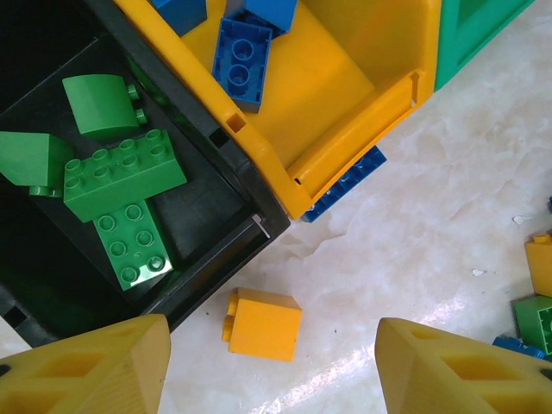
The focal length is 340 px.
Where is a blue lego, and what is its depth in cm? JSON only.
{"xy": [374, 157], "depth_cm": 21.6}
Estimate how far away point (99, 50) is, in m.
0.217
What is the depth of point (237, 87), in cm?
20.0
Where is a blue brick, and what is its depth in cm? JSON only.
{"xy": [183, 15], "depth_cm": 20.1}
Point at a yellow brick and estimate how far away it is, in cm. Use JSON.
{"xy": [263, 321], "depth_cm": 19.7}
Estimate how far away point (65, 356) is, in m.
0.070
